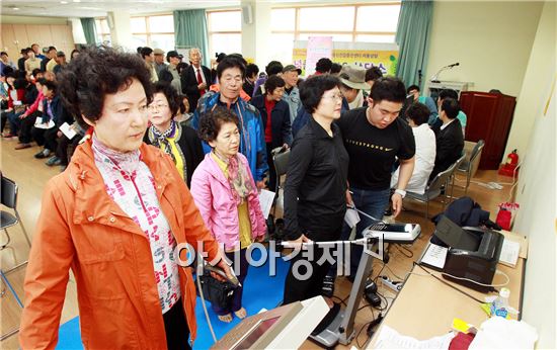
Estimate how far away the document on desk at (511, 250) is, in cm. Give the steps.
Endpoints: (513, 240), (507, 265)
Actual size ≈ 14.2 cm
Size in pixels = √((513 − 507)² + (265 − 240)²) = 26 px
Focal length ≈ 320 px
Depth = focal length × actual size ÷ size in pixels = 320 × 14.2 ÷ 26 = 174.8 cm
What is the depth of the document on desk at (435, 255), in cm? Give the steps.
Endpoints: (421, 257), (445, 264)
Actual size ≈ 13.1 cm
Size in pixels = √((445 − 421)² + (264 − 257)²) = 25 px
Depth = focal length × actual size ÷ size in pixels = 320 × 13.1 ÷ 25 = 167.7 cm
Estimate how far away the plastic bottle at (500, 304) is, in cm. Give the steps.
Endpoints: (503, 287), (500, 317)
Actual size ≈ 12.2 cm
Size in pixels = √((503 − 500)² + (317 − 287)²) = 30 px
Depth = focal length × actual size ÷ size in pixels = 320 × 12.2 ÷ 30 = 130.1 cm
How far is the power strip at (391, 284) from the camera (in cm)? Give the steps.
Endpoints: (380, 278), (402, 286)
Actual size ≈ 17.6 cm
Size in pixels = √((402 − 380)² + (286 − 278)²) = 23 px
Depth = focal length × actual size ÷ size in pixels = 320 × 17.6 ÷ 23 = 244.9 cm
